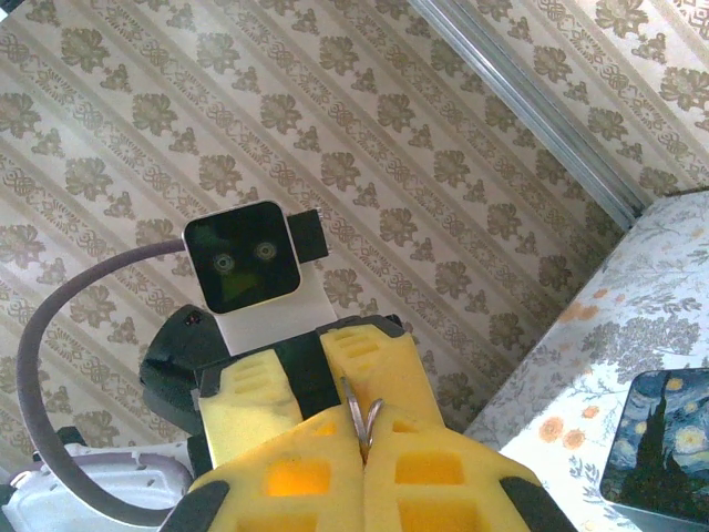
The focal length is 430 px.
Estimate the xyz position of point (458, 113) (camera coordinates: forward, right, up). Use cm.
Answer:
(76.3, 17.7, 26.9)

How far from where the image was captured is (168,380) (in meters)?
0.243

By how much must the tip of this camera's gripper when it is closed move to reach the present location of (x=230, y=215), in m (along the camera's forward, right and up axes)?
(0.088, -0.054, 0.057)

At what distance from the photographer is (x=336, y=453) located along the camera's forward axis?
71mm

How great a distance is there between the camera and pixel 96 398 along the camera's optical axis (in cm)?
66.0

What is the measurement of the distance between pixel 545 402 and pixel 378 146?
474 millimetres

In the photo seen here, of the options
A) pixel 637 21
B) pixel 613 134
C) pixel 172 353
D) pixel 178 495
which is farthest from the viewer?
pixel 613 134

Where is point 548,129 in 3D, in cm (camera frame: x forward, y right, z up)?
(75.8, 33.7, 24.1)

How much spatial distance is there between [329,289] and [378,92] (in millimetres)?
348

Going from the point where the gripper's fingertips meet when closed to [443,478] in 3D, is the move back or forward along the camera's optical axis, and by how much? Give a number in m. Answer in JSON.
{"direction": "back", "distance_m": 0.022}

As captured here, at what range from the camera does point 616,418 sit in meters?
0.478

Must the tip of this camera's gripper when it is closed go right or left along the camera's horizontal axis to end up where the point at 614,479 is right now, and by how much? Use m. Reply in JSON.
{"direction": "right", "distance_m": 0.206}

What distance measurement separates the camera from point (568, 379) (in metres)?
0.583

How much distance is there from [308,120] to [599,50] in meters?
0.447

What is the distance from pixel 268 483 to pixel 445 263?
2.341ft

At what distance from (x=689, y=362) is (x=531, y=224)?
37.6cm

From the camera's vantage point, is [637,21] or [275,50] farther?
[275,50]

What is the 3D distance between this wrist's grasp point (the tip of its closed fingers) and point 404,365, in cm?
3.6

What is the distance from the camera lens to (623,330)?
56.9 cm

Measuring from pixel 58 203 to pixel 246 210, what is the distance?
0.635 m

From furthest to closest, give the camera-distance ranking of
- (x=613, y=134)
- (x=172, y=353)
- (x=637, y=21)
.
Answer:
(x=613, y=134)
(x=637, y=21)
(x=172, y=353)

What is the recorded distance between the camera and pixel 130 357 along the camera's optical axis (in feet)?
2.192

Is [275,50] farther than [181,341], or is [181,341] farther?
[275,50]

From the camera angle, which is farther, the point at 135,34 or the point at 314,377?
the point at 135,34

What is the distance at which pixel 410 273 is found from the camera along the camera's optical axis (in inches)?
29.49

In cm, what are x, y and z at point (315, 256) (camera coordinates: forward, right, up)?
(19.3, -1.9, 0.4)

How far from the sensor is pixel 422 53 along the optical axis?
75.3cm
